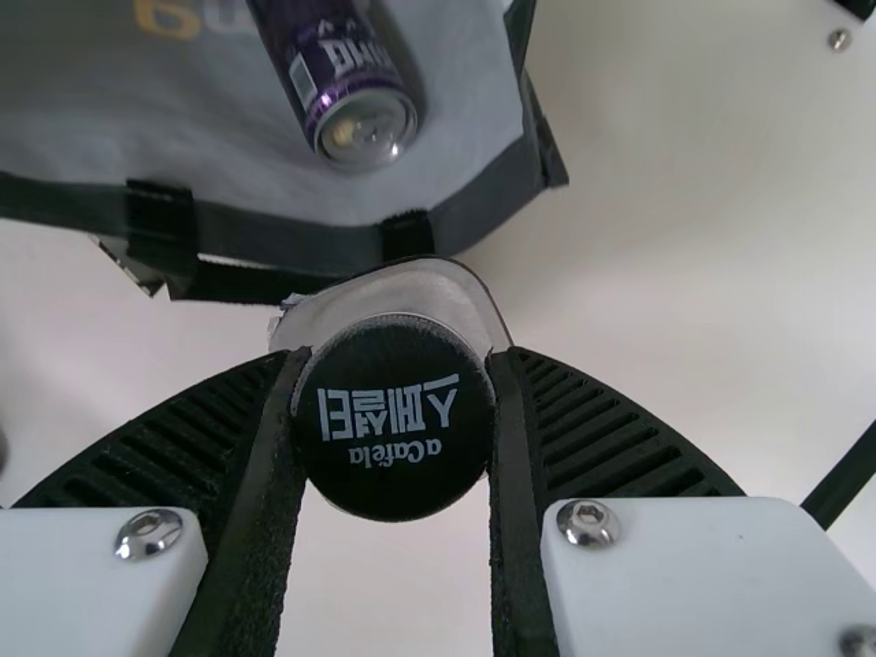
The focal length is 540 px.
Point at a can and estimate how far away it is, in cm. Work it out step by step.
Pixel: (342, 81)
Opposite edges: (287, 96), (387, 52)
Apparent size = √((387 − 287)² + (96 − 52)²) = 109 px
True size ≈ 5.2 cm
Distance from the camera = focal length × true size / apparent size = 540 × 5.2 / 109 = 25.8 cm
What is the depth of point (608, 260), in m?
0.332
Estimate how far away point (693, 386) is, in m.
0.321
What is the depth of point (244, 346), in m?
0.339
